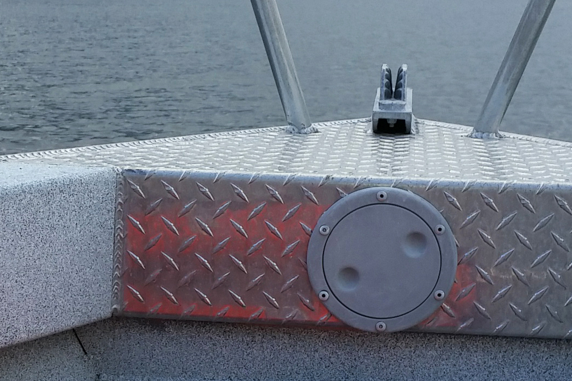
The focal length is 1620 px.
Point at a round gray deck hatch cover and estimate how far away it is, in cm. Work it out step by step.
Position in the image: (381, 259)
Endpoints: (308, 260), (455, 258)
Size in pixels = √((455 − 308)² + (260 − 258)²) = 147 px
Physical size ≈ 18.2 cm
Depth = focal length × physical size ÷ size in pixels = 1620 × 18.2 ÷ 147 = 200.6 cm
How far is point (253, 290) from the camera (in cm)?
202.9
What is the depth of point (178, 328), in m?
2.105
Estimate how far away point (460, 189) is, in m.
1.988
